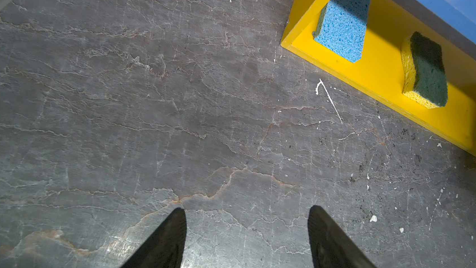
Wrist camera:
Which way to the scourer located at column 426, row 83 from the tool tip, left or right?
right
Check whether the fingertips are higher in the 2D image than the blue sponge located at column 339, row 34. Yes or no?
no
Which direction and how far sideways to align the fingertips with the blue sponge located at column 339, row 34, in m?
right 0.140 metres
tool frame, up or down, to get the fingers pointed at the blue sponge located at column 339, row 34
up
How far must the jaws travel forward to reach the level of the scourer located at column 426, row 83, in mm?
224 millimetres
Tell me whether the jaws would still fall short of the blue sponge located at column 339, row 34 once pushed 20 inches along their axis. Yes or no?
no
